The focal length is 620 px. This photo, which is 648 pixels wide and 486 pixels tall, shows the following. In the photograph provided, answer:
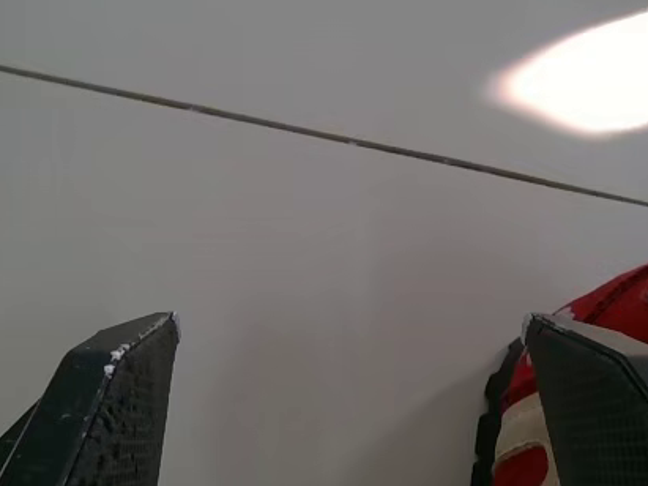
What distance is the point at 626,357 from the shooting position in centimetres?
7.7

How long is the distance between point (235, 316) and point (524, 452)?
6.5 cm

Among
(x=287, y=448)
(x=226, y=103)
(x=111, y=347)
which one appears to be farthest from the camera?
(x=226, y=103)

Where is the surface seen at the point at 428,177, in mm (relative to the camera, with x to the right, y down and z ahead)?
(29, -18, 178)

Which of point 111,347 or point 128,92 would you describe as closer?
point 111,347

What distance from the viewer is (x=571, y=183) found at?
7.60 inches

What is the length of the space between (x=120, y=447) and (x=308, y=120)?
121 mm

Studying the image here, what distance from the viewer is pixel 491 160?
188 millimetres

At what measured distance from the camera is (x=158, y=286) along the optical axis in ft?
0.440

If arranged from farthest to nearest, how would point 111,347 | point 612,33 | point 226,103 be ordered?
1. point 612,33
2. point 226,103
3. point 111,347

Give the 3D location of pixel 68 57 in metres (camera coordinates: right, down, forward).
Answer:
(-0.067, -0.049, 0.163)

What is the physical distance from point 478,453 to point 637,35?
0.183 meters

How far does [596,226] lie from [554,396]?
0.345 feet

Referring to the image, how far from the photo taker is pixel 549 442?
0.356 feet

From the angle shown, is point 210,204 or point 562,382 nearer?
point 562,382

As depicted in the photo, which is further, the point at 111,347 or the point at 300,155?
the point at 300,155

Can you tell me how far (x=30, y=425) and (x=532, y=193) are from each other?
0.516 ft

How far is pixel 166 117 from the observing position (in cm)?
16.2

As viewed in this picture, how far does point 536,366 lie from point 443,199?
0.076 metres

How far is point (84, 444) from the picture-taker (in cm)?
6.2

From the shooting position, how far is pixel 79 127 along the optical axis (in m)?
0.152

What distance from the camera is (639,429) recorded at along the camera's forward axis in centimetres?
7.0

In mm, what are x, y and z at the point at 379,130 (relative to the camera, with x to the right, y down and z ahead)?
(16, -32, 182)
